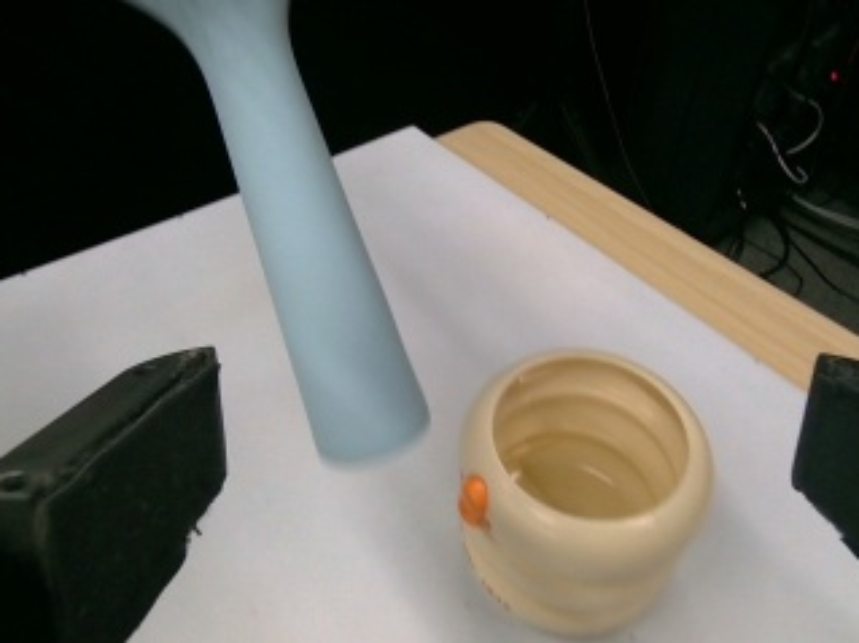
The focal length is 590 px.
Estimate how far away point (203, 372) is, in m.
0.08
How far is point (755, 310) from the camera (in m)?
0.44
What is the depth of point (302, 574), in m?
0.29
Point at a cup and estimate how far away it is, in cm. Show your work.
Position in the image: (585, 453)
Edge pixels: (513, 612), (636, 366)
Span in pixels = √((636 − 513)² + (612 − 366)²) = 275 px
Physical span ≈ 12.1 cm
Distance from the camera = focal length × physical span ÷ span in pixels = 590 × 12.1 ÷ 275 = 26.0 cm
